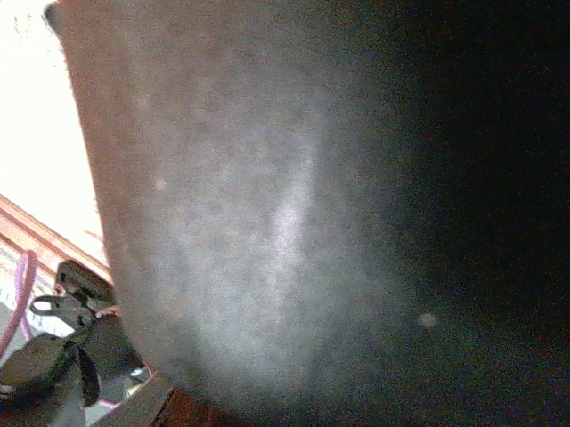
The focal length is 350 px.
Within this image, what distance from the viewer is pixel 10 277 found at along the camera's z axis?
0.402 meters

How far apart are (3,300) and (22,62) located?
0.932 feet

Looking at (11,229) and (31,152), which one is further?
(11,229)

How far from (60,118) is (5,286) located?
0.231 metres

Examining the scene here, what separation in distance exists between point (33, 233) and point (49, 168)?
0.083 meters

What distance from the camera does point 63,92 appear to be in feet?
1.031

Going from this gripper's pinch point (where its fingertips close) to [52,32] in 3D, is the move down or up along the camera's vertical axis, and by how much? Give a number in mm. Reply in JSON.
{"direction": "up", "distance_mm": 195}

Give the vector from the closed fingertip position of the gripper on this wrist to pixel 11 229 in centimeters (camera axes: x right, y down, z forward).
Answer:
(-30.9, -1.9, 28.6)

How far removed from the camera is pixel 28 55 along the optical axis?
12.52 inches

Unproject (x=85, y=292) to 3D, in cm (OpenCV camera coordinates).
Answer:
(-21.1, 7.9, 36.3)

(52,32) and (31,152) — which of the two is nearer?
(52,32)

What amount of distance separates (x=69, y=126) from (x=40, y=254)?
0.154 meters

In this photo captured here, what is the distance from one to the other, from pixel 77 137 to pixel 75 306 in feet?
0.590

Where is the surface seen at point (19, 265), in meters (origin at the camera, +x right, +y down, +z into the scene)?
(-0.301, 0.055, 0.386)

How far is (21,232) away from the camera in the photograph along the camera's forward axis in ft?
1.237

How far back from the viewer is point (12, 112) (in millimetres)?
342

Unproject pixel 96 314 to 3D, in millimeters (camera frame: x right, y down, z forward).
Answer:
(-198, 102, 360)

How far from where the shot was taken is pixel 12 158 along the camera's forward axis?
14.15 inches

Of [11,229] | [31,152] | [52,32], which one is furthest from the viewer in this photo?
[11,229]

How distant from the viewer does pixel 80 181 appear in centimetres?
33.3

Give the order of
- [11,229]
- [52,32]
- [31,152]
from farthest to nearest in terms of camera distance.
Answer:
[11,229] > [31,152] > [52,32]

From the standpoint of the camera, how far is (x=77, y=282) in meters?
0.363

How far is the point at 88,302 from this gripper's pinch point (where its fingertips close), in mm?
344

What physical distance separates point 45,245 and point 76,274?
0.052 m

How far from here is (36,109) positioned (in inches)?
13.04
